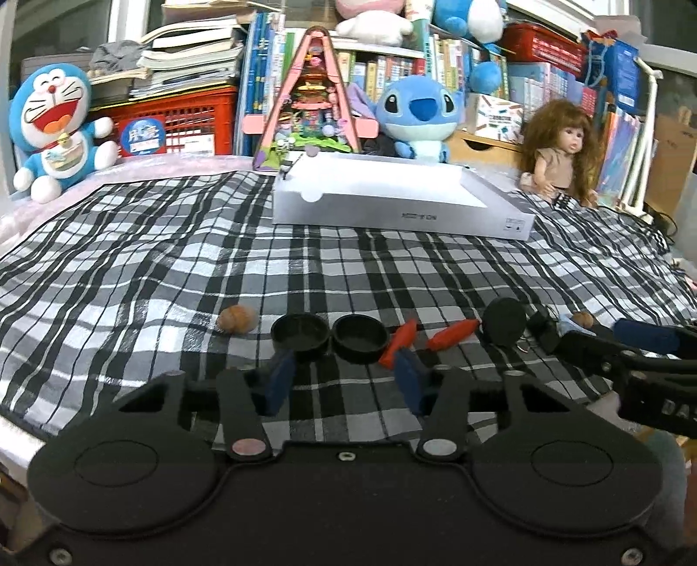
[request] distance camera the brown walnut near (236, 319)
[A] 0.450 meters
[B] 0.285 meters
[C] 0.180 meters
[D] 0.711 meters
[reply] [C] 0.180 meters
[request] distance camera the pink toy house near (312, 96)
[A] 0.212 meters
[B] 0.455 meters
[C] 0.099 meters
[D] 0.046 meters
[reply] [B] 0.455 meters
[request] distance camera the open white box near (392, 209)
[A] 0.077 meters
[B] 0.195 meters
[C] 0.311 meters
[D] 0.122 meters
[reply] [C] 0.311 meters
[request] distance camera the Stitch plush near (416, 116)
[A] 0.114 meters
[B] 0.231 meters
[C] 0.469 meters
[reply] [C] 0.469 meters
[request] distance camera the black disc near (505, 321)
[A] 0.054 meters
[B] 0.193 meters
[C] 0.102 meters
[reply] [B] 0.193 meters
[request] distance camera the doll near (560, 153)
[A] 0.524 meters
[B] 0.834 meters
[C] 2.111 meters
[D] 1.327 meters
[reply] [A] 0.524 meters
